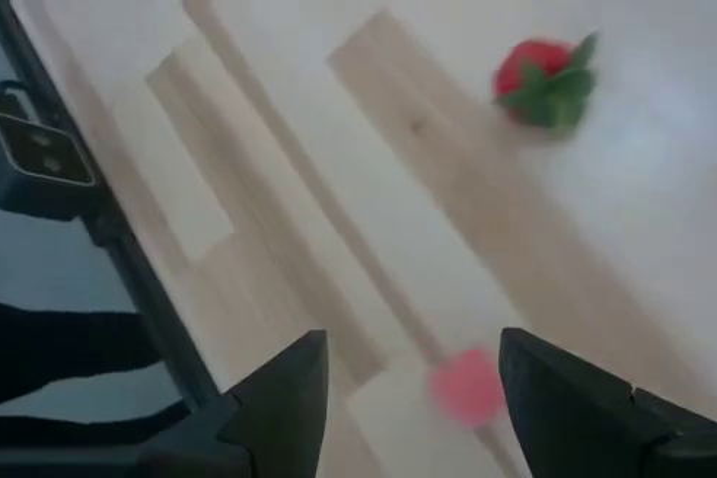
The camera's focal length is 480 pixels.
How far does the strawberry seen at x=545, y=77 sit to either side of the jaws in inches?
Right by 2.1 in

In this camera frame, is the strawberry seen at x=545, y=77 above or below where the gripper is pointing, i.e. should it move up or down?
Up

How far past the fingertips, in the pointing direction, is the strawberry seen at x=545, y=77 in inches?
3.5 in

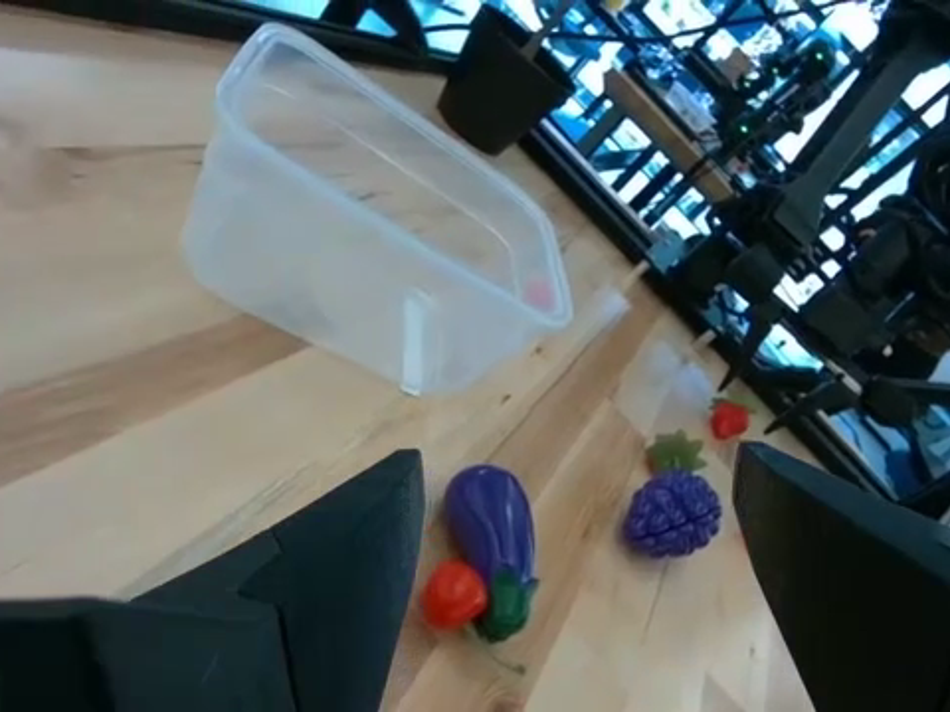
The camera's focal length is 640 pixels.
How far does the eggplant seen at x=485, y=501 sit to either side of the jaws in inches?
Left by 1.0 in

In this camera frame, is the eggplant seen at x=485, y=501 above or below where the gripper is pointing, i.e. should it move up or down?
Down

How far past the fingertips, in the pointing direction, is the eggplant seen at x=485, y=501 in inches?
5.7 in

